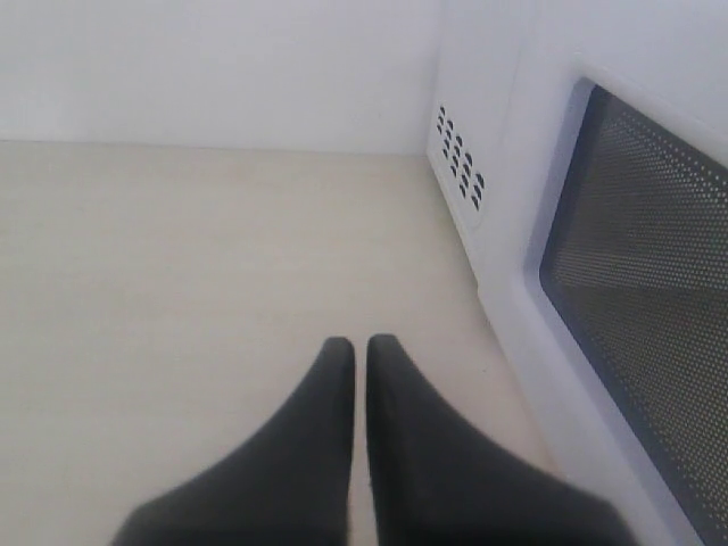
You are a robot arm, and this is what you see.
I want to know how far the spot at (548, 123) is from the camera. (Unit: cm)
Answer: Maybe 31.7 cm.
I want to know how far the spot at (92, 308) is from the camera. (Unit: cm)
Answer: Maybe 38.0 cm.
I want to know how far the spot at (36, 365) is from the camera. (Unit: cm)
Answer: Maybe 33.2 cm.
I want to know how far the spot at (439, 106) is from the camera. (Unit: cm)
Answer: Maybe 56.0 cm.
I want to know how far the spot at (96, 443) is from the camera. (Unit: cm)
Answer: Maybe 29.0 cm.
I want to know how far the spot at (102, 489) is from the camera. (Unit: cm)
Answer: Maybe 26.9 cm.
